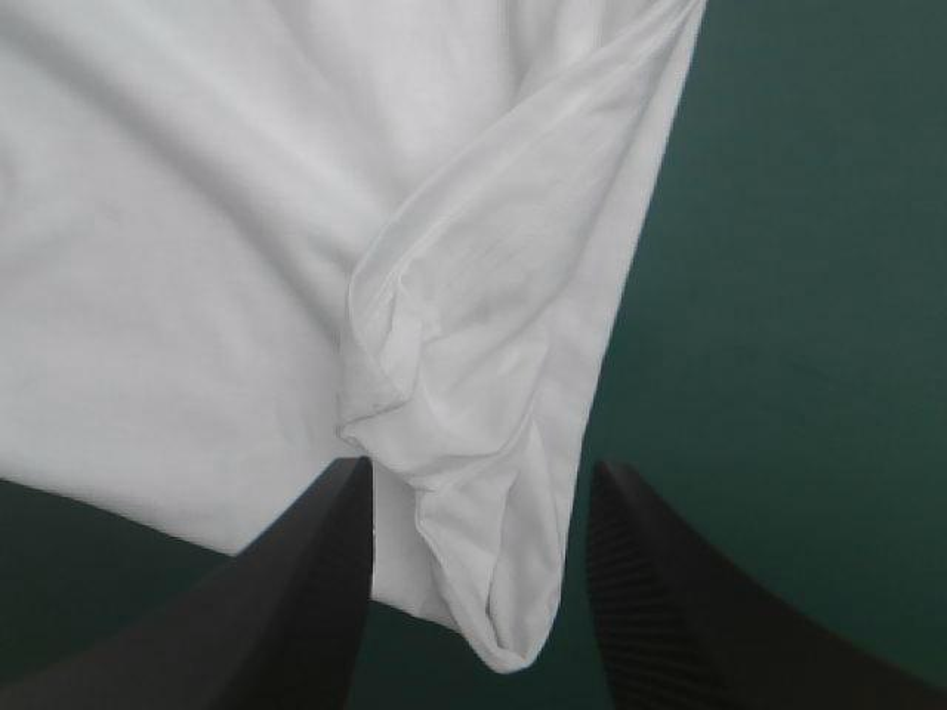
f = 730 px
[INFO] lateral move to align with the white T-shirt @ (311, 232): Left by 57 mm.
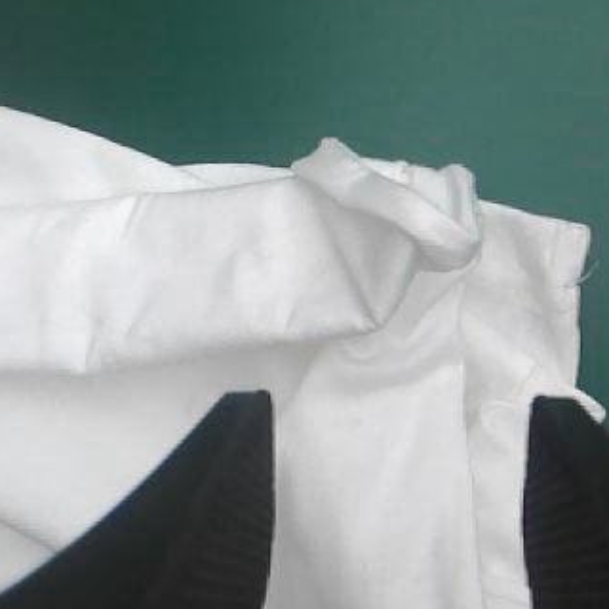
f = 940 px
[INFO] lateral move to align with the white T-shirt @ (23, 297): Left by 94 mm.
